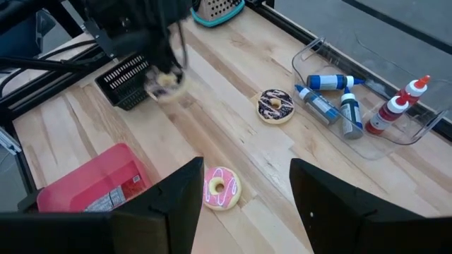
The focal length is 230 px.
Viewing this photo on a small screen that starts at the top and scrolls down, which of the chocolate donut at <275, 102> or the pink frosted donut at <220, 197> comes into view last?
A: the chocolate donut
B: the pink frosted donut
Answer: B: the pink frosted donut
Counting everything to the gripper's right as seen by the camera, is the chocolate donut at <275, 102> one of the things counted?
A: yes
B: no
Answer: A: yes
